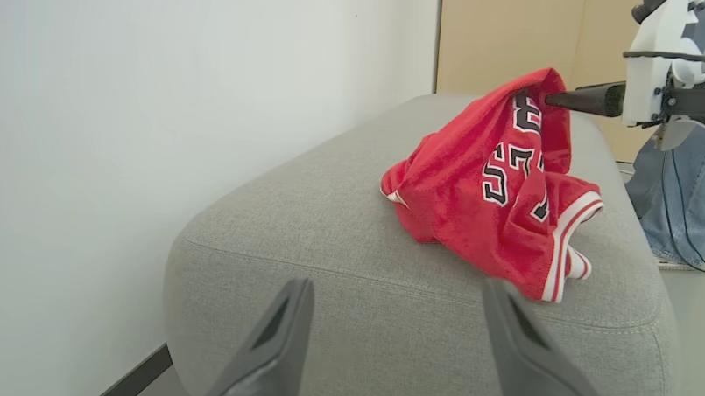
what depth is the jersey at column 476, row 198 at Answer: about 35.9 centimeters
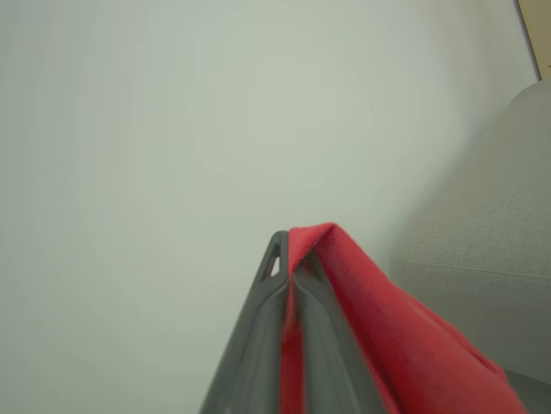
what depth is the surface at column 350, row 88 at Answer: about 81.2 centimeters
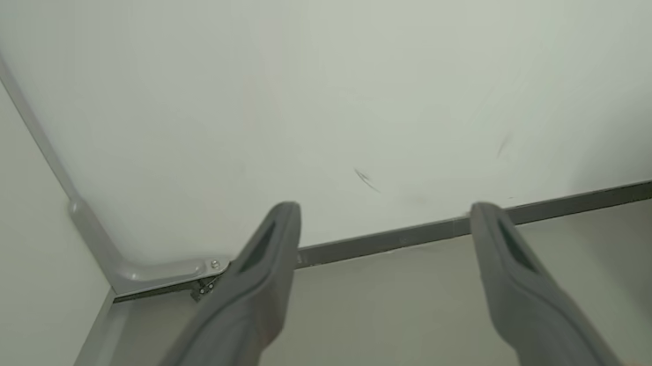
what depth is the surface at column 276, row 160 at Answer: about 77.6 centimeters
